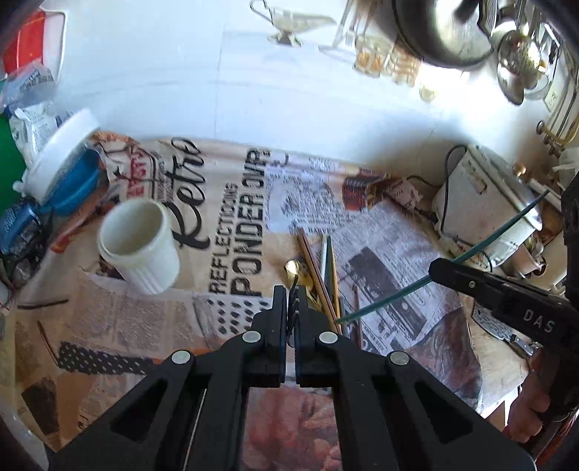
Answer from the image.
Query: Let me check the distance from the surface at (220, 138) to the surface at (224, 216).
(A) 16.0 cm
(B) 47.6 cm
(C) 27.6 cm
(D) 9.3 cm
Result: A
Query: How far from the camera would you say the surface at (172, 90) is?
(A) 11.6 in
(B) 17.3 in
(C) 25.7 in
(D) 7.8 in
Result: A
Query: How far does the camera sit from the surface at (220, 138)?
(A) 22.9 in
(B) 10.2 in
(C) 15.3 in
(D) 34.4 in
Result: C
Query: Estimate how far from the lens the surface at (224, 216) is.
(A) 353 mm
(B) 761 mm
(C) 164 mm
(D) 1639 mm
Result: A
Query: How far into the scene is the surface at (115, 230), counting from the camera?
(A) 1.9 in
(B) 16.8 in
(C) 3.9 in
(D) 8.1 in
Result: D
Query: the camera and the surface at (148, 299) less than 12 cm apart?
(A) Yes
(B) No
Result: B
